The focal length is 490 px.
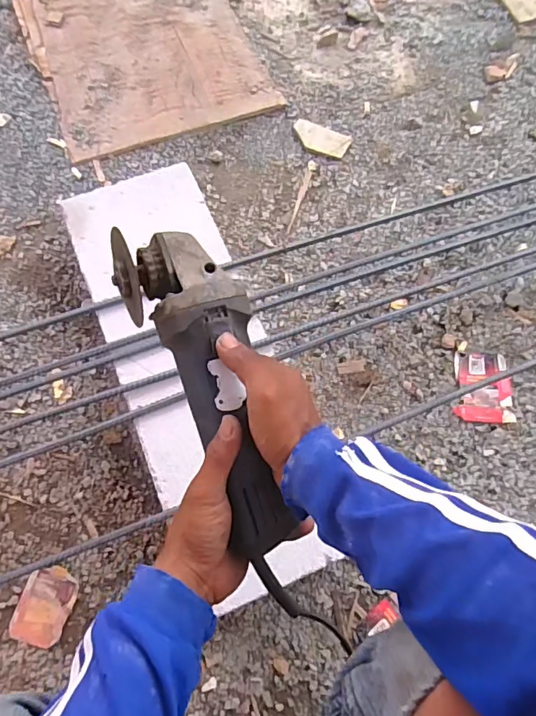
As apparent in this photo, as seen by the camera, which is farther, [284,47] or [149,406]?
[284,47]

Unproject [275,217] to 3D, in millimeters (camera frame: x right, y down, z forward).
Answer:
(13, -240, 836)

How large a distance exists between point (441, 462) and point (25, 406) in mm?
608

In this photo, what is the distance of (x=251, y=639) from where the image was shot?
0.621m

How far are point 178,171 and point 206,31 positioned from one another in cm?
40.7

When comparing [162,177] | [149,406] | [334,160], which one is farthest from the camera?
[334,160]

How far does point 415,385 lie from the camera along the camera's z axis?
74.1 cm

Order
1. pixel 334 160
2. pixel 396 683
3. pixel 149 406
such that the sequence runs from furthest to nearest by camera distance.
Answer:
1. pixel 334 160
2. pixel 149 406
3. pixel 396 683

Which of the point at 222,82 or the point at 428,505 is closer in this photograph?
the point at 428,505

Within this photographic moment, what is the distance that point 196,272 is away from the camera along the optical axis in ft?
1.219

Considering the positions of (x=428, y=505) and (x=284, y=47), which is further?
(x=284, y=47)

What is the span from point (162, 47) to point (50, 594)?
37.06 inches

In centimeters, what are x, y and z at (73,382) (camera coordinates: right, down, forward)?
(-29.0, 3.7, 72.8)

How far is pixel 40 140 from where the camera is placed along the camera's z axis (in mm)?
866

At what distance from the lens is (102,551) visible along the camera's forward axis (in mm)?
654

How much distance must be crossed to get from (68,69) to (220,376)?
0.845 metres

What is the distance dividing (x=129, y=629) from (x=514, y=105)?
3.406 feet

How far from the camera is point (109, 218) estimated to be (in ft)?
2.329

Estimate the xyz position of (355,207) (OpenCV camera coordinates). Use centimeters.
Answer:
(15.1, -26.1, 84.8)

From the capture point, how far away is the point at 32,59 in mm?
926

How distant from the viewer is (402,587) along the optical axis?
285mm

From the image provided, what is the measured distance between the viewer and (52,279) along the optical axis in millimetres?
789

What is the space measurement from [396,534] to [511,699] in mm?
89
